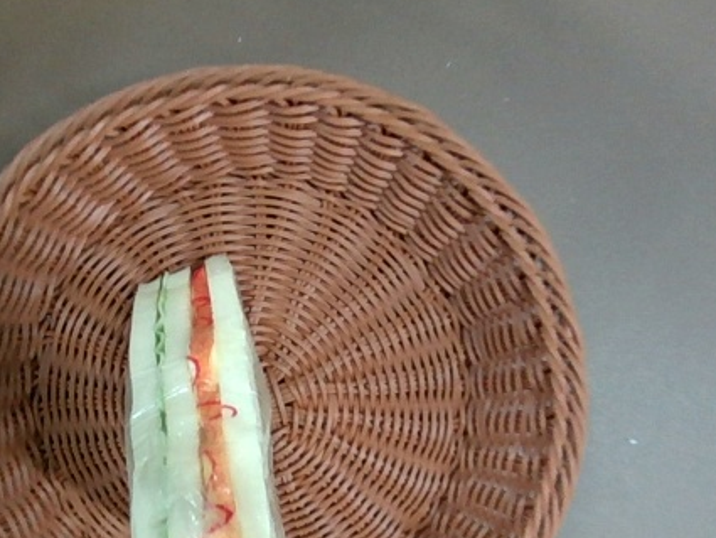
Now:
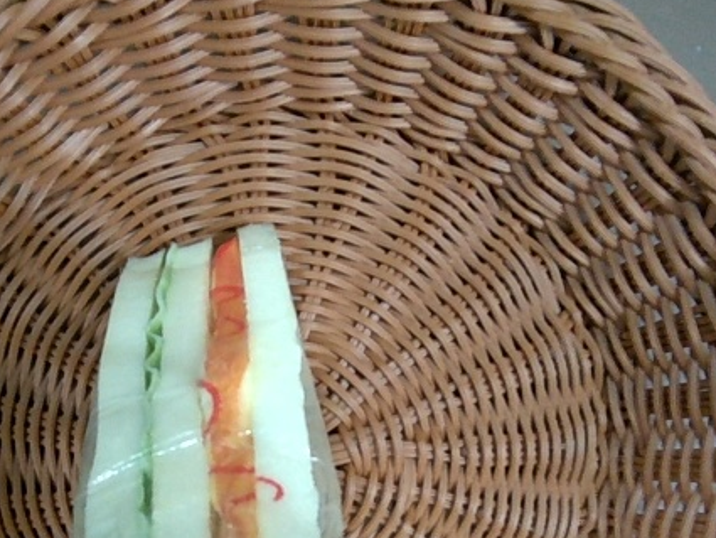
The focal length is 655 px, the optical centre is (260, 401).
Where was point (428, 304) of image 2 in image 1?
[334, 293]
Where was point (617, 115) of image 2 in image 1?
[427, 168]
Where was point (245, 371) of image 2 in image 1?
[212, 348]
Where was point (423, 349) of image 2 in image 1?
[333, 323]
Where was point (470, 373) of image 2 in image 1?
[366, 335]
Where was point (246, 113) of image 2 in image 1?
[205, 181]
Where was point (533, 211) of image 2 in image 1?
[399, 225]
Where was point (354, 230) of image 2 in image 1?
[281, 250]
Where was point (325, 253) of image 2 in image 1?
[264, 267]
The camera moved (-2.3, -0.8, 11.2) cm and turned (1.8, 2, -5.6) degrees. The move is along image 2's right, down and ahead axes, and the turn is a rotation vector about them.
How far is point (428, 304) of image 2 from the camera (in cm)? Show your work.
In image 1: (334, 293)
Lens distortion: small
Without the rotation = (334, 293) rotated by (-1.8, -2, 5.6) degrees = (320, 321)
Disparity in x = 320 - 428 = -108 px
Pixels from centre = 320 - 260 = 60 px
Depth = (focal length * move right - pixels from centre * move ahead) / disparity = (655 * (-2.3) - 60 * 11.2) / (-108) = (-1506.5 - 672) / (-108) = -2178.5 / (-108) = 20.2 cm
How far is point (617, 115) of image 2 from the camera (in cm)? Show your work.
In image 1: (427, 168)
Lens distortion: small
Without the rotation = (427, 168) rotated by (-1.8, -2, 5.6) degrees = (422, 209)
Disparity in x = 422 - 617 = -195 px
Pixels from centre = 422 - 260 = 162 px
Depth = (focal length * move right - pixels from centre * move ahead) / disparity = (655 * (-2.3) - 162 * 11.2) / (-195) = (-1506.5 - 1814.4) / (-195) = -3320.9 / (-195) = 17.0 cm
